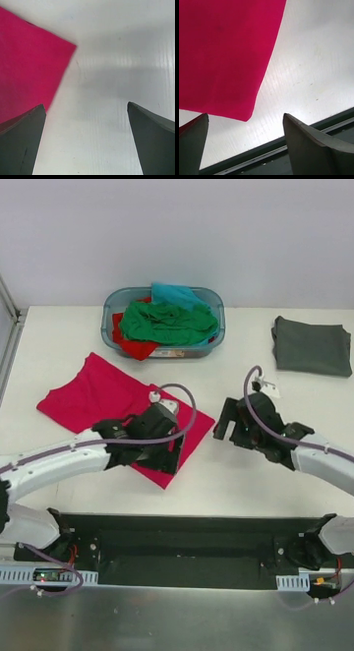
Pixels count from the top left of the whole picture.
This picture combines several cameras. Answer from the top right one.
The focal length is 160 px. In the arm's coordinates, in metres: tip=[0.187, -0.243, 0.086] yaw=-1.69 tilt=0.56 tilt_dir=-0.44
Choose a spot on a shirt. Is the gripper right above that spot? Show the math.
Shirt: at (197, 52)
Where the gripper would land: (234, 96)
Gap right in the image ≈ -0.042 m
Gap up in the image ≈ 0.056 m
Image right, in the arm's axes = (cos(yaw), sin(yaw)) = (cos(-1.69), sin(-1.69)) = (-0.119, -0.993)
Image up, in the arm's axes = (-sin(yaw), cos(yaw)) = (0.993, -0.119)
Move = gap right × image right + gap up × image up = -0.042 × (-0.119, -0.993) + 0.056 × (0.993, -0.119) = (0.061, 0.035) m
Goal = tip + move = (0.187, -0.243) + (0.061, 0.035) = (0.248, -0.208) m
Length of the move = √(0.061² + 0.035²) = 0.070 m
Lined up (within 0.02 m)? 0.070 ≥ 0.02, so no
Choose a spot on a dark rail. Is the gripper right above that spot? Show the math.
Dark rail: at (286, 160)
Where the gripper would land: (234, 96)
Gap right in the image ≈ 0.089 m
Gap up in the image ≈ -0.127 m
Image right, in the arm's axes = (cos(yaw), sin(yaw)) = (cos(-1.69), sin(-1.69)) = (-0.119, -0.993)
Image up, in the arm's axes = (-sin(yaw), cos(yaw)) = (0.993, -0.119)
Move = gap right × image right + gap up × image up = 0.089 × (-0.119, -0.993) + (-0.127) × (0.993, -0.119) = (-0.137, -0.073) m
Goal = tip + move = (0.187, -0.243) + (-0.137, -0.073) = (0.050, -0.316) m
Length of the move = √((-0.137)² + (-0.073)²) = 0.155 m
Lined up (within 0.02 m)? 0.155 ≥ 0.02, so no
